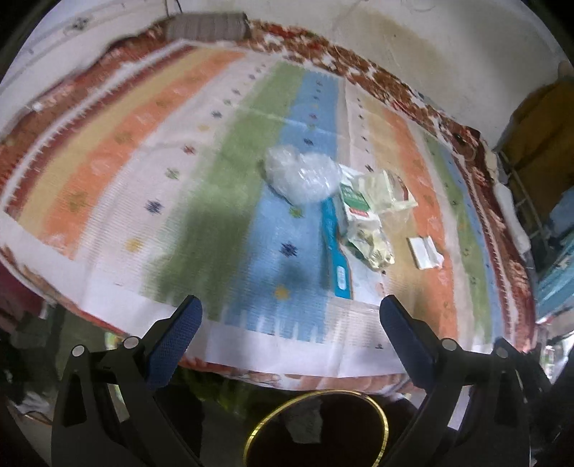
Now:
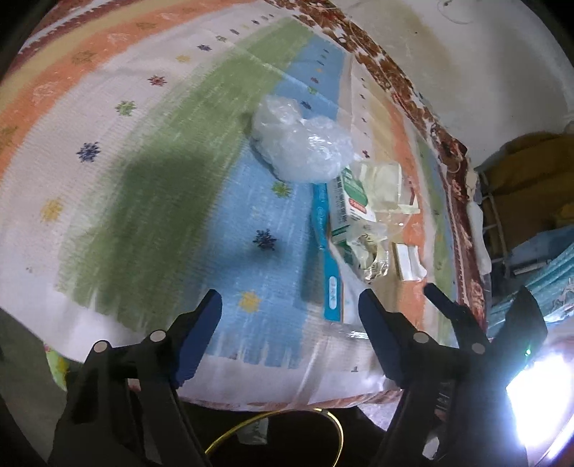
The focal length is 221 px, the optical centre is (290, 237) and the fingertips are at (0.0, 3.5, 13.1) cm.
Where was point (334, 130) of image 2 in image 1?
[318, 161]
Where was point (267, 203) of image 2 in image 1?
[287, 224]
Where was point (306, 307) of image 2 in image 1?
[326, 294]
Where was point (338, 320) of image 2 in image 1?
[349, 298]
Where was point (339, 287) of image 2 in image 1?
[348, 274]
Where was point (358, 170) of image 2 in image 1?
[357, 184]
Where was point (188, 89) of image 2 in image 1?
[214, 152]
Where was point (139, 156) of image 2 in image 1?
[190, 205]
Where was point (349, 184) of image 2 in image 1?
[349, 196]
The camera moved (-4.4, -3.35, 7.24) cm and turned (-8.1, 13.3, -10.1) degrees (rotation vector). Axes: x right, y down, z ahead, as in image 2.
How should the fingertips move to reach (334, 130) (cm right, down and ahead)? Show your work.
Same point in image 1: (318, 161)
Lens distortion: significant, but it mostly cancels in the depth
With the camera's turn undone = (318, 161) rotated by (8.1, -13.3, 10.1) degrees = (283, 127)
Parallax in x = 283 − 334 = -51 px
Pixels from centre = 283 − 290 = -7 px
Depth = (focal length × move right − pixels from centre × move ahead) ÷ parallax = (221 × (-4.4) − (-7) × 7.24) ÷ (-51) = (-972.4 − (-50.68)) ÷ (-51) = -921.72 ÷ (-51) = 18.1 cm
Right of the camera ≈ 4.0 cm
Down from the camera ≈ -9.7 cm
From the fingertips = (right, down, depth) − fingertips = (4.0, -9.7, 18.1) − (0.0, 3.5, 13.1) = (4.0, -13.2, 5.0) cm
Between the fingers? no
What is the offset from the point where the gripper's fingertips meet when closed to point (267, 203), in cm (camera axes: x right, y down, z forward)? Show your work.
Same point in image 1: (287, 224)
Lens distortion: small
With the camera's turn undone = (287, 224) rotated by (8.1, -13.3, 10.1) degrees = (240, 186)
Parallax in x = 240 − 267 = -27 px
Pixels from centre = 240 − 290 = -50 px
Depth = (focal length × move right − pixels from centre × move ahead) ÷ parallax = (221 × (-4.4) − (-50) × 7.24) ÷ (-27) = (-972.4 − (-362)) ÷ (-27) = -610.4 ÷ (-27) = 22.6 cm
Right of the camera = (x − centre x) × depth ÷ focal length = (267 − 290) × 22.6 ÷ 221 = -2.4 cm
Down from the camera = (y − centre y) × depth ÷ focal length = (203 − 237) × 22.6 ÷ 221 = -3.5 cm
From the fingertips = (right, down, depth) − fingertips = (-2.4, -3.5, 22.6) − (0.0, 3.5, 13.1) = (-2.4, -7.0, 9.5) cm
Between the fingers? no
